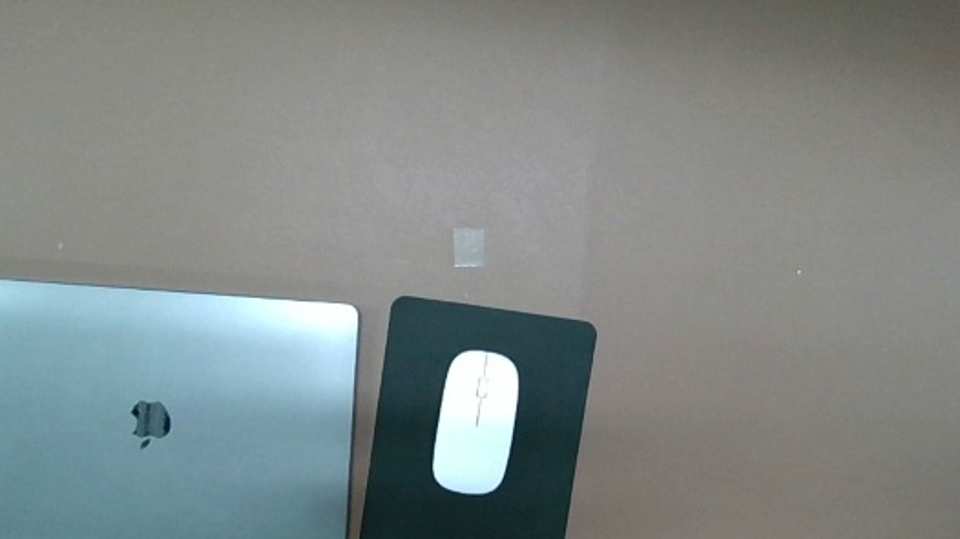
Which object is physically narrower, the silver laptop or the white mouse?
white mouse
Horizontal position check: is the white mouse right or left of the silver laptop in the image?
right
